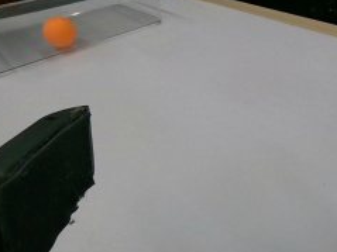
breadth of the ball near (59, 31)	0.039 meters
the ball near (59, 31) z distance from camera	0.389 meters
